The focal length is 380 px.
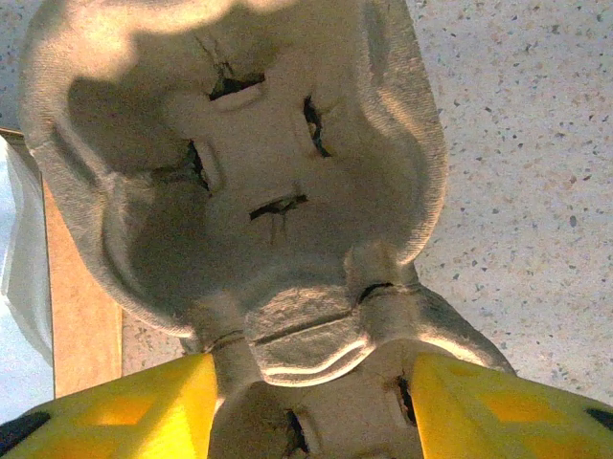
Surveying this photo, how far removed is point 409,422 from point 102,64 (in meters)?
0.142

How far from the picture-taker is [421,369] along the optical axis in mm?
84

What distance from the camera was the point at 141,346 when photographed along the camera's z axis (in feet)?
0.620

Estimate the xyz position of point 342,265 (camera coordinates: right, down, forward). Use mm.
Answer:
(10, 9, 110)

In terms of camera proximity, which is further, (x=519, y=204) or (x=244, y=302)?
(x=519, y=204)

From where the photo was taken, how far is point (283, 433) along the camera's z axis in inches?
4.89

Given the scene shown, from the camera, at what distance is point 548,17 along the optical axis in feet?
0.561

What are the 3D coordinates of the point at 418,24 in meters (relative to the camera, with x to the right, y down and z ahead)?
(0.051, -0.097, 0.172)

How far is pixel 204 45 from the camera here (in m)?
0.113

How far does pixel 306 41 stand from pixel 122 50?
5.3cm

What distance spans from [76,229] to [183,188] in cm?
3.5

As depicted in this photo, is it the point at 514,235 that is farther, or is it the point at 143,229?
the point at 514,235

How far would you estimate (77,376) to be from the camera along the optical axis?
144 mm

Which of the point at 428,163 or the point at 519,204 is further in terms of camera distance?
the point at 519,204

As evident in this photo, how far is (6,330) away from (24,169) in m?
0.062

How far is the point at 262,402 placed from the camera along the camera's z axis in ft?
0.392

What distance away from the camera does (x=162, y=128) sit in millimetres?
126

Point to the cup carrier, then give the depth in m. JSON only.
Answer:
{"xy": [259, 173], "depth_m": 0.137}
